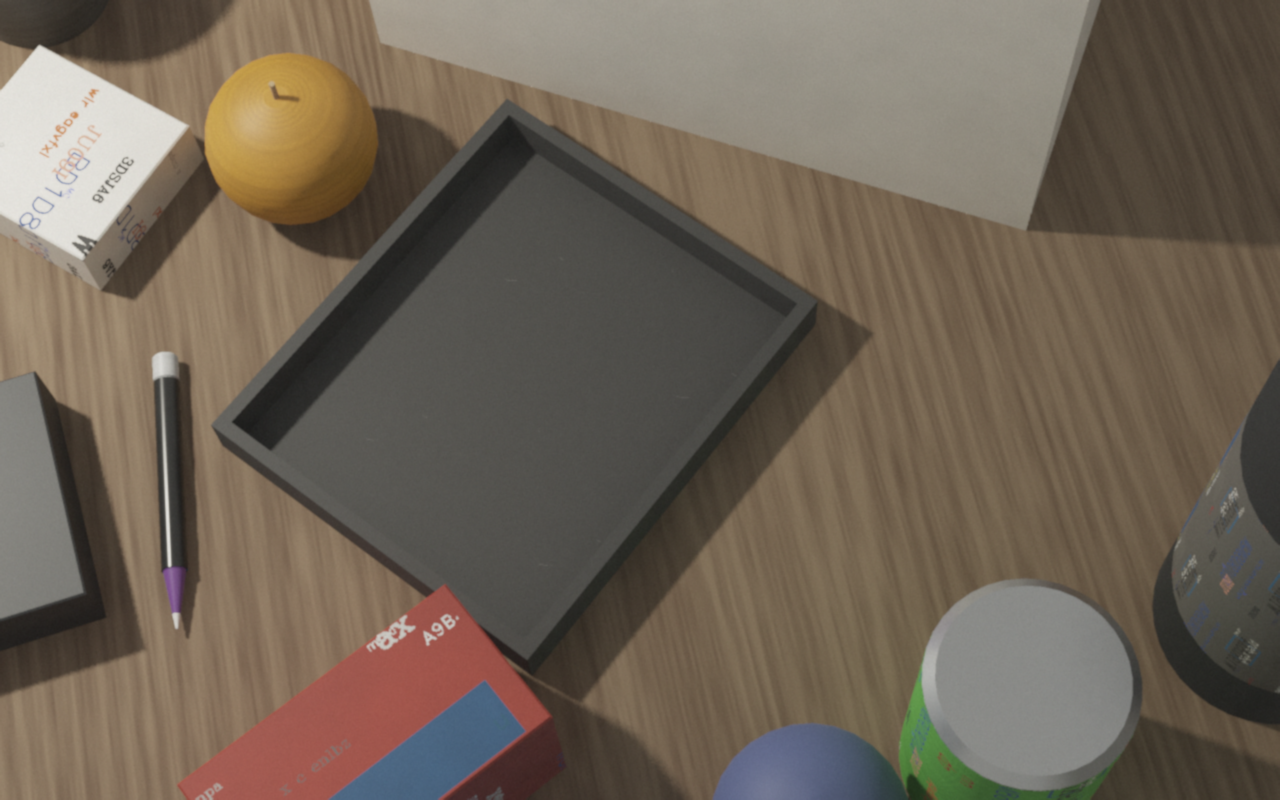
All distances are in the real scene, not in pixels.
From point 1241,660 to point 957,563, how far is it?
0.124 m

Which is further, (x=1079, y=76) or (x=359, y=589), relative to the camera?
(x=1079, y=76)

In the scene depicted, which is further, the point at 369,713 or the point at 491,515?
the point at 491,515

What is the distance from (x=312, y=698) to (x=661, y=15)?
0.306m

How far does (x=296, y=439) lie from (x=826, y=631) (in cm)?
23.1

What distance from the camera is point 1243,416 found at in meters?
0.862

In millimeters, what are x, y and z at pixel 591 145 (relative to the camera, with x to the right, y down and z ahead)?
(-21, -112, 925)

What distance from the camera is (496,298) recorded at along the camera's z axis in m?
0.893

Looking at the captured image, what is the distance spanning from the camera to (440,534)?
2.791ft

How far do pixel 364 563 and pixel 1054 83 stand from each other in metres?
0.330

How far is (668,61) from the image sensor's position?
879 mm

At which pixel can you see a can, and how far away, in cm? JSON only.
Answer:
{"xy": [1020, 697], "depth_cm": 70.5}

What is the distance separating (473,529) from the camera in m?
0.851

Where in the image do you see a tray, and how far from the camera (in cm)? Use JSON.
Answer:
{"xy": [518, 380], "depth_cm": 87.7}

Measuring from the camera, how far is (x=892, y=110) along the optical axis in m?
0.853

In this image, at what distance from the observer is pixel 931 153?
2.860ft

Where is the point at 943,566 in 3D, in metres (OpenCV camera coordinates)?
(0.121, 0.066, 0.841)

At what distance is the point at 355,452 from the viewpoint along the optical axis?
86.7cm

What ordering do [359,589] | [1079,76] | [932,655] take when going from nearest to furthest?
1. [932,655]
2. [359,589]
3. [1079,76]
